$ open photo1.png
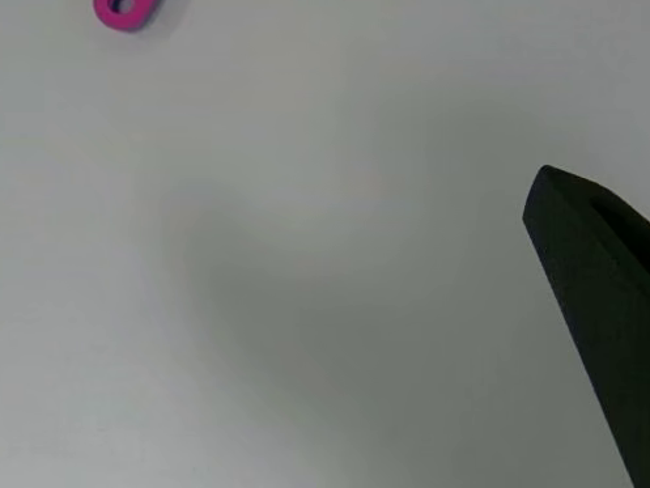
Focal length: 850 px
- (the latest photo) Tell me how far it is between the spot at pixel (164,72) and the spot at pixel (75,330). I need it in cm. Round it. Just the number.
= 10
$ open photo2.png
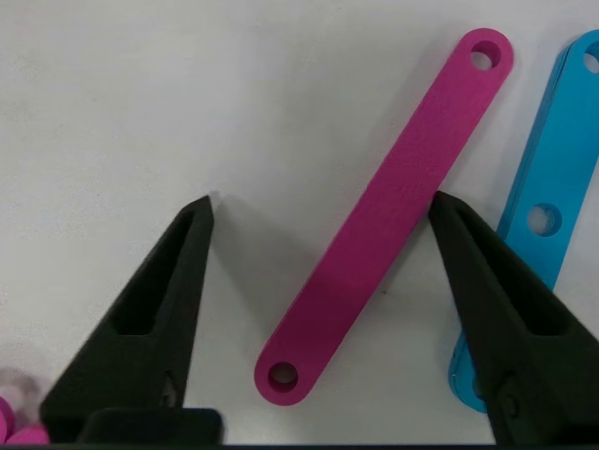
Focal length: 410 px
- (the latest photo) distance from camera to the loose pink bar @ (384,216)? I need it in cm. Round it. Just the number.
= 12
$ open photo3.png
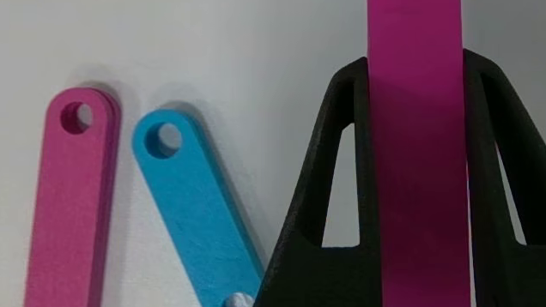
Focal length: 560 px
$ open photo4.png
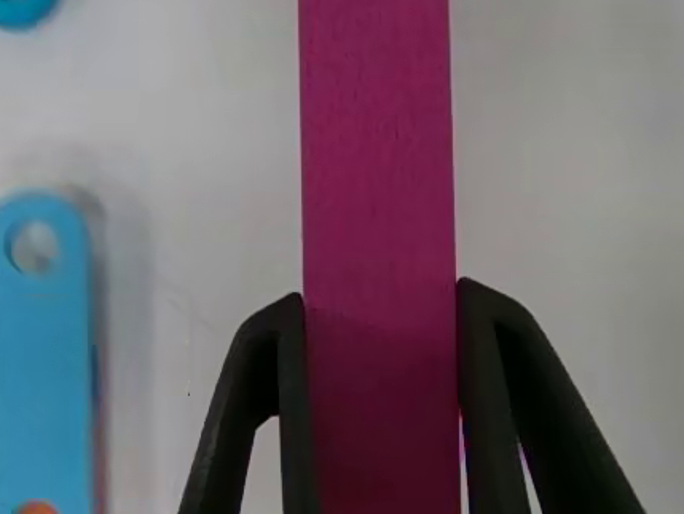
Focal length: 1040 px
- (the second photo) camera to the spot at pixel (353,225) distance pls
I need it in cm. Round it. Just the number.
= 12
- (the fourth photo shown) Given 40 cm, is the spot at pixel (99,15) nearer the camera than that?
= Yes.
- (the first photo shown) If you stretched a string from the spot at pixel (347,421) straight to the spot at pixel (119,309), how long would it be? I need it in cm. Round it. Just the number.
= 8
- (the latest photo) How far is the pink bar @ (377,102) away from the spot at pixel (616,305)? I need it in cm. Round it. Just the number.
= 8
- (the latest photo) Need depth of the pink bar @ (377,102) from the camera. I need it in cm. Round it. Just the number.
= 14
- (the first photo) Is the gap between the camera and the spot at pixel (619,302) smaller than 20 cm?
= Yes.
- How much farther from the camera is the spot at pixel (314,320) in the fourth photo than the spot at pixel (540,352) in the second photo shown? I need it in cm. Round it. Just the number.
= 6
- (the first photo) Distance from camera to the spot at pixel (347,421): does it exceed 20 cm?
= Yes.
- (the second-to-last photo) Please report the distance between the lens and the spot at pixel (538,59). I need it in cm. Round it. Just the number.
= 15
